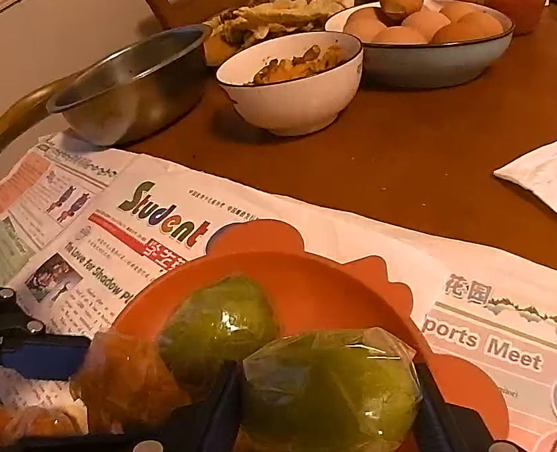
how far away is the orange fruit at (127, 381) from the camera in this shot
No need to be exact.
Approximately 127 mm.
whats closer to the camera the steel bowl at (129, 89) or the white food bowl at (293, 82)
The white food bowl.
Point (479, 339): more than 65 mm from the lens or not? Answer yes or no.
Yes.
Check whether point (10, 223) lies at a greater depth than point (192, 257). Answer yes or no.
Yes.
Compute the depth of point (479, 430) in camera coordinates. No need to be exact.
Approximately 76 mm.
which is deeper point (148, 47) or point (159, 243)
Point (148, 47).
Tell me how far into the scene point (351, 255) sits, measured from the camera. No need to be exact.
Approximately 202 mm.
